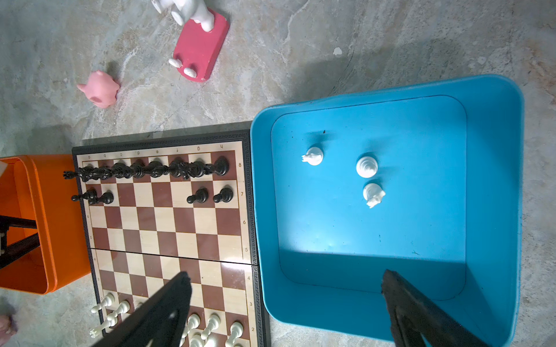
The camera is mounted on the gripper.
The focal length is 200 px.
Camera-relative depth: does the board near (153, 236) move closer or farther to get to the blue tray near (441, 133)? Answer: closer
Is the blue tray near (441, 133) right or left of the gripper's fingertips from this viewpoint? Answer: right
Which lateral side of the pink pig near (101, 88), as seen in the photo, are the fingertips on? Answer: right
